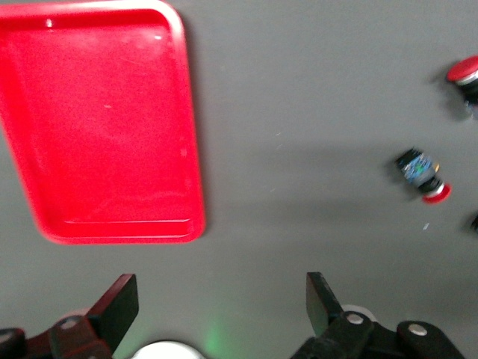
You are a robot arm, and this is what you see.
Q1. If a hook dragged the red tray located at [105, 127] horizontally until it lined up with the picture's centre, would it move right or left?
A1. right

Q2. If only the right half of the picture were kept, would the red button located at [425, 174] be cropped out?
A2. no

